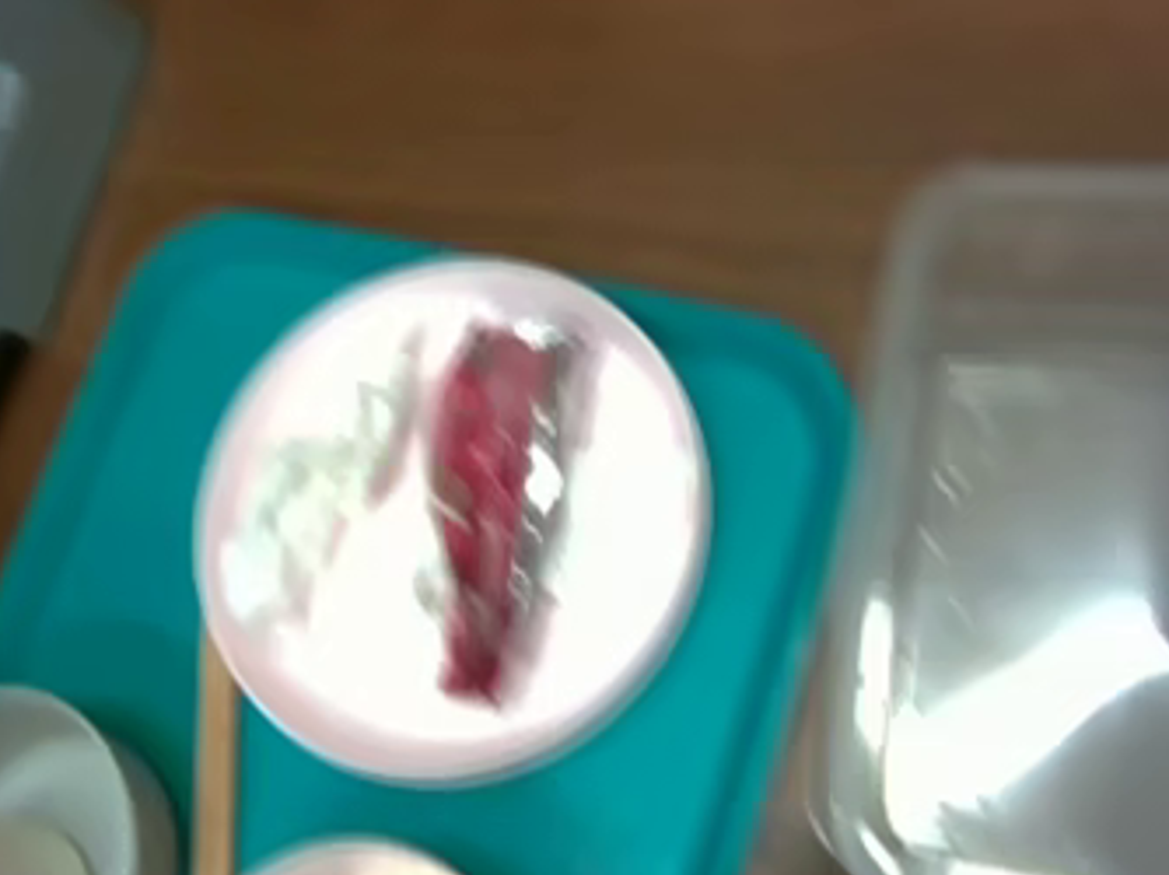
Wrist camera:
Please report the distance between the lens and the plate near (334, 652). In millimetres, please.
411 mm

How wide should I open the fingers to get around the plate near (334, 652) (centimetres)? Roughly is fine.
19 cm

